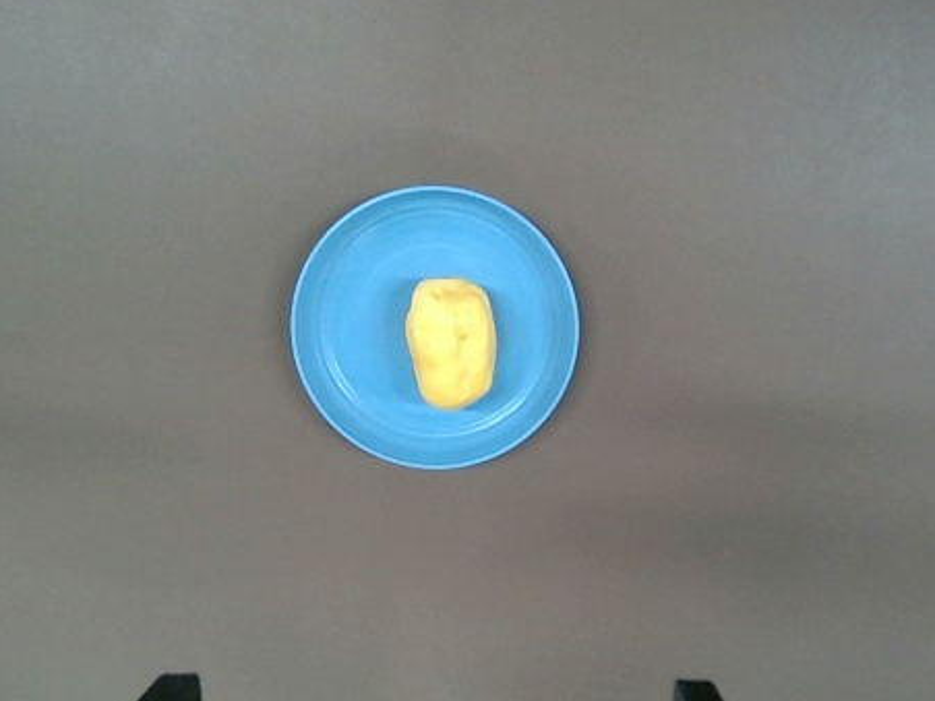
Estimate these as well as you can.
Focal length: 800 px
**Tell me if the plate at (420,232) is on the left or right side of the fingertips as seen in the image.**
Left.

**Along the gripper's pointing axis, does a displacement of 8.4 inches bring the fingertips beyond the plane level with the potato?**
No.

